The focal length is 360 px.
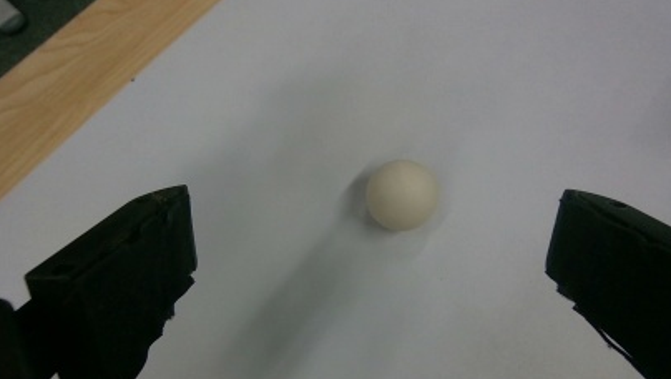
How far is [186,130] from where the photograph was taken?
0.236 metres

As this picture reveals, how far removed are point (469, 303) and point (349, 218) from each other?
0.084 meters

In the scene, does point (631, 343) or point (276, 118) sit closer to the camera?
point (631, 343)

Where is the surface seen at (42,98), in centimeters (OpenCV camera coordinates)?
(-21.9, -6.8, 26.9)

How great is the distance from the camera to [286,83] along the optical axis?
0.803 feet

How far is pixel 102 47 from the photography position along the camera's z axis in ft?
0.917

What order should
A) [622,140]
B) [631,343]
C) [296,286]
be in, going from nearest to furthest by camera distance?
[631,343] → [296,286] → [622,140]

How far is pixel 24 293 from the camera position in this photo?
8.27 inches

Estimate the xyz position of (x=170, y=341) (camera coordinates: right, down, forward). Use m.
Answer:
(-0.093, 0.085, 0.202)

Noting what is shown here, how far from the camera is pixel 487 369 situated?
0.644 ft

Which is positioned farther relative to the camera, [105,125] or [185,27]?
[185,27]

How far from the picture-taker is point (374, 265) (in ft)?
0.696

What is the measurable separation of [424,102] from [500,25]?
8.5 cm

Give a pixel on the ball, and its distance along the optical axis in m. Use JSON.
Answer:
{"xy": [404, 193], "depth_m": 0.185}

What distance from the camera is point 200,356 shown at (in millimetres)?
200

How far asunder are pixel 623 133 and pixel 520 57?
8.3 centimetres

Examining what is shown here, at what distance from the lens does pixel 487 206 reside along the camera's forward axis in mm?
221

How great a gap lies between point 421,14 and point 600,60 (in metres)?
0.128
